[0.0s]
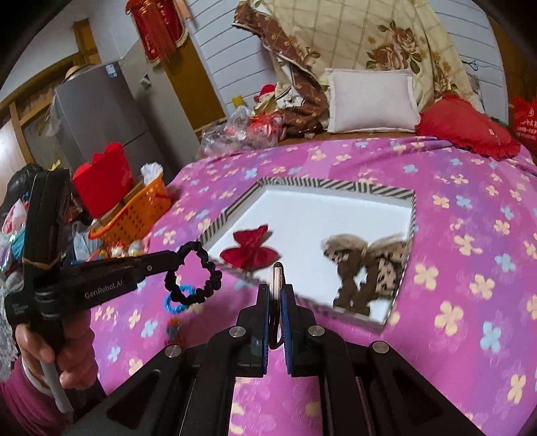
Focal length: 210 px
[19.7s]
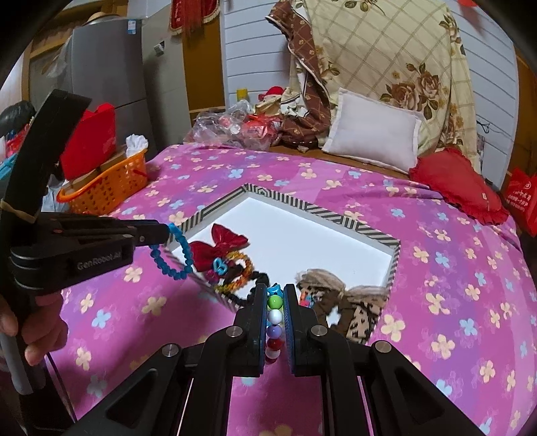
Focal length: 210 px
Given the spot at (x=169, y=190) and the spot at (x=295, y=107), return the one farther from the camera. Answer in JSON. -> {"answer": "spot at (x=295, y=107)"}
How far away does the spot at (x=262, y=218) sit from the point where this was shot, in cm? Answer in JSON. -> {"answer_cm": 39.6}
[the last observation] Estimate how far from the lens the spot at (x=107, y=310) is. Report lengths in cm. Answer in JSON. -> {"answer_cm": 24.2}
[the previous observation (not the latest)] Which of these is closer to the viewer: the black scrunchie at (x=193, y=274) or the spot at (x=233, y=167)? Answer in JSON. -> {"answer": "black scrunchie at (x=193, y=274)"}
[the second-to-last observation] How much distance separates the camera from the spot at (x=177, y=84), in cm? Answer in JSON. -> {"answer_cm": 107.9}
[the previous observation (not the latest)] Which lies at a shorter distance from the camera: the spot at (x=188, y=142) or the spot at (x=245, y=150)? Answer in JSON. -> {"answer": "spot at (x=245, y=150)"}
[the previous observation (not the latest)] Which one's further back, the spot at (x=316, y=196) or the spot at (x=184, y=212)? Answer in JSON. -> {"answer": "spot at (x=184, y=212)"}
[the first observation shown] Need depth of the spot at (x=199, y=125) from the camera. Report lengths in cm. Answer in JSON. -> {"answer_cm": 130.1}
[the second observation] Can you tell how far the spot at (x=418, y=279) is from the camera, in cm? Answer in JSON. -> {"answer_cm": 27.2}
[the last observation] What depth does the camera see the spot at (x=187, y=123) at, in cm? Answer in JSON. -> {"answer_cm": 130.3}
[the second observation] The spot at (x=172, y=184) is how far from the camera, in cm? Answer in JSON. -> {"answer_cm": 54.6}
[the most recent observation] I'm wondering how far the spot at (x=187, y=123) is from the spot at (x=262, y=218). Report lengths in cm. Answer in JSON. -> {"answer_cm": 136.9}
